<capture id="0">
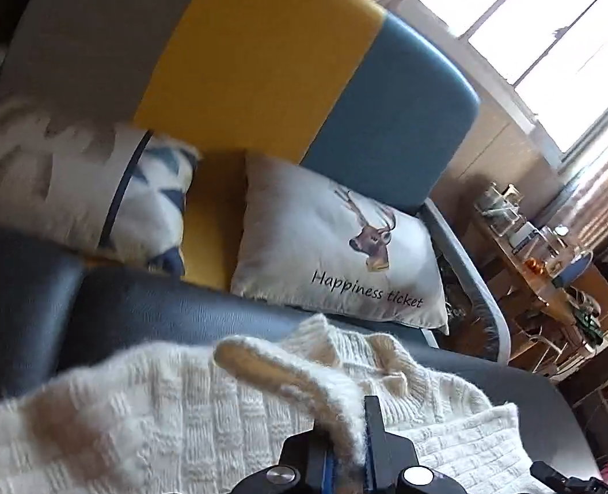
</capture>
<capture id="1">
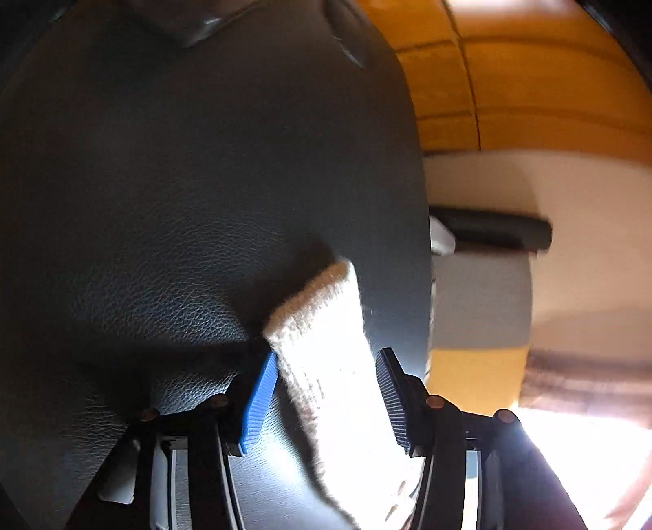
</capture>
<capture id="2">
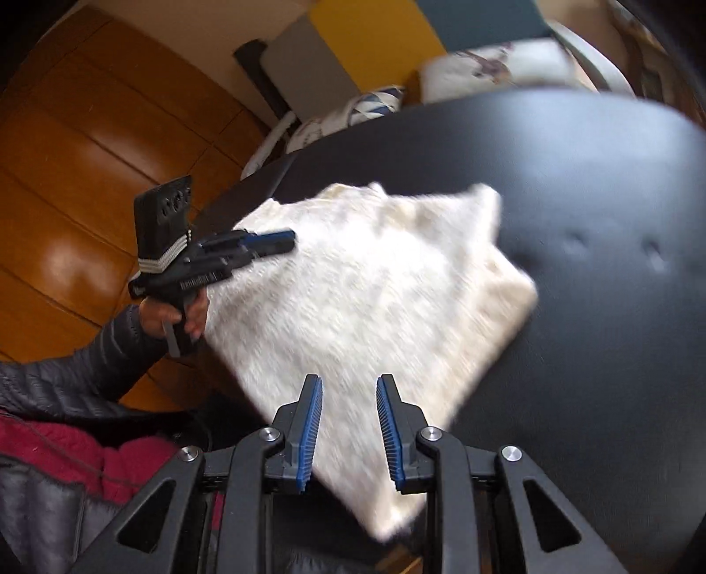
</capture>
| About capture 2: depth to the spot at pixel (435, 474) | 6 centimetres |
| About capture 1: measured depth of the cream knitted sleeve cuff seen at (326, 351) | 15 centimetres |
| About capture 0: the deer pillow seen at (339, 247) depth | 64 centimetres |
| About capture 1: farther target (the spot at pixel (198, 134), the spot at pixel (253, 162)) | the spot at pixel (253, 162) |
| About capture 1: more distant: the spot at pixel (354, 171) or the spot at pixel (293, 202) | the spot at pixel (354, 171) |
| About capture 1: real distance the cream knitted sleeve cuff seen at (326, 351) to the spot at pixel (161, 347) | 10 centimetres |
